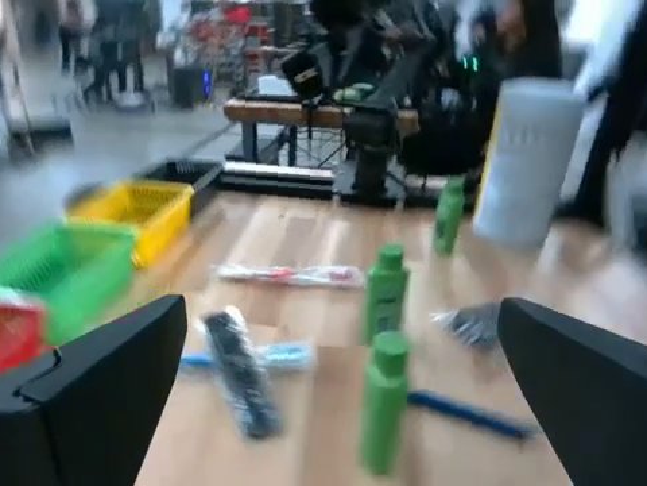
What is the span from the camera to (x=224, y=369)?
35.4 centimetres

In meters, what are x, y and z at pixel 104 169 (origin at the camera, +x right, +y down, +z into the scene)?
(-1.741, -0.583, 3.379)

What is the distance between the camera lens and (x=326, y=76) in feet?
1.734

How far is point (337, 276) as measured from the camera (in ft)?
1.720

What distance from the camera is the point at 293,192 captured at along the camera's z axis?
2.591 feet

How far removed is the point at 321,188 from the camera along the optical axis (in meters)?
0.787

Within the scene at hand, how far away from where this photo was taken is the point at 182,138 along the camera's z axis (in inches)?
165.29

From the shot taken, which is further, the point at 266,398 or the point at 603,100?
the point at 603,100

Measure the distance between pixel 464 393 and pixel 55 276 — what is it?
45.4 cm

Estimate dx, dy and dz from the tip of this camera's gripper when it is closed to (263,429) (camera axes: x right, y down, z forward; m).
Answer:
(-0.049, 0.117, 0.207)

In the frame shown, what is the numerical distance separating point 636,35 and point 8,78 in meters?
4.477

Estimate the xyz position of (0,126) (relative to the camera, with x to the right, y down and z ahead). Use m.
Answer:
(-2.748, -0.993, 3.559)

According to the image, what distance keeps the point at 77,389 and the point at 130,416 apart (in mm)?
19

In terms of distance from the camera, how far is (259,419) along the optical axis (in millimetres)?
322

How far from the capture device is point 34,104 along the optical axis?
4.302 meters

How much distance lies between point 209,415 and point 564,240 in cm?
57.3

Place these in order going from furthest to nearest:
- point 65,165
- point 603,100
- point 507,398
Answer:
point 65,165
point 603,100
point 507,398

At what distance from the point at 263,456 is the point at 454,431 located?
0.475 feet

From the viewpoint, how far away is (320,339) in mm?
426

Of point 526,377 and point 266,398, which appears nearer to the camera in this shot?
point 526,377

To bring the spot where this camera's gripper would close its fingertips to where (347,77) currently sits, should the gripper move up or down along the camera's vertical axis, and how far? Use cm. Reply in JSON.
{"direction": "up", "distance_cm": 21.3}

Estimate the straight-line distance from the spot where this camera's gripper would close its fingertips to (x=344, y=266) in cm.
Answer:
44.4

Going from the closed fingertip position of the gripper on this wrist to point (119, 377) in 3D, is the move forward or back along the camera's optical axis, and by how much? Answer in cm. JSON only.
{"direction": "back", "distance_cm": 3.5}

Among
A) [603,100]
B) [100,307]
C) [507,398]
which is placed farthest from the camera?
[603,100]

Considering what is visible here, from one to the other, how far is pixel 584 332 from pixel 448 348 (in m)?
0.354

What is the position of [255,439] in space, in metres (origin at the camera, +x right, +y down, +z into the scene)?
(-0.050, 0.143, 0.314)
